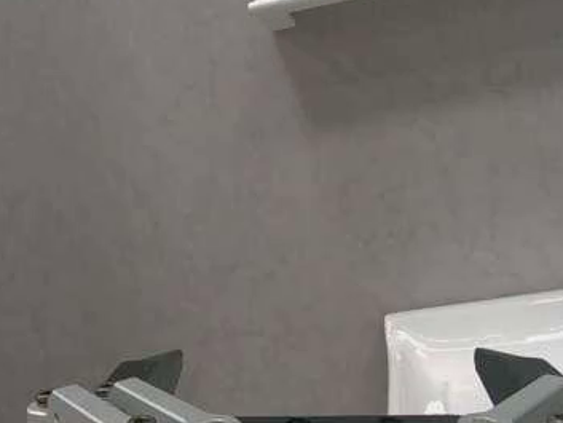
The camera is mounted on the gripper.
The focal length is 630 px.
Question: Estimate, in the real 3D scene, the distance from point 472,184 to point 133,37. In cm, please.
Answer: Roughly 44.4 centimeters

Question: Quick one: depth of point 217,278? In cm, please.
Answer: Roughly 80.0 centimeters

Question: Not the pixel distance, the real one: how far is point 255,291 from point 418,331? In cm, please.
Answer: Roughly 20.6 centimeters

